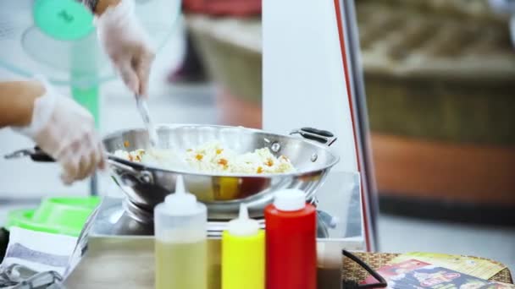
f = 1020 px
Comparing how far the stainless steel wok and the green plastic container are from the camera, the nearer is the stainless steel wok.
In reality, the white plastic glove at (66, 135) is 0.09 m wide.
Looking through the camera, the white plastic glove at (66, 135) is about 1.59 m away.
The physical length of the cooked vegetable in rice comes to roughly 0.29 m.
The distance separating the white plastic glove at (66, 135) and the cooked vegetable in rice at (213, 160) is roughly 0.23 m.
